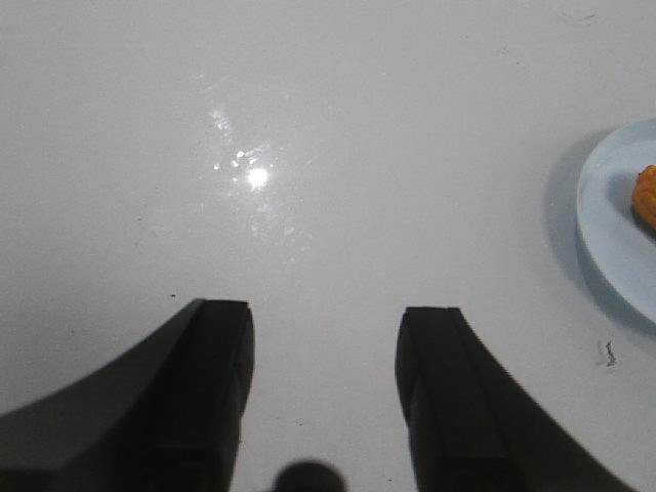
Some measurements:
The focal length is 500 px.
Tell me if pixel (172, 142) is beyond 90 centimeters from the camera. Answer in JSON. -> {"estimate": false}
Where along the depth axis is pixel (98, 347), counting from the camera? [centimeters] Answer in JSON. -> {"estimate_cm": 36.2}
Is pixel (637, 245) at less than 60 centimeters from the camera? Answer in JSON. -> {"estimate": true}
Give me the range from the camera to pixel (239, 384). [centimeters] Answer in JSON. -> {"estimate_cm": 10.0}
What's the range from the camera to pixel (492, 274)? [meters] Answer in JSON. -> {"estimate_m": 0.380}
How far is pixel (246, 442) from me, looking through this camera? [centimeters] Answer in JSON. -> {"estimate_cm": 33.6}
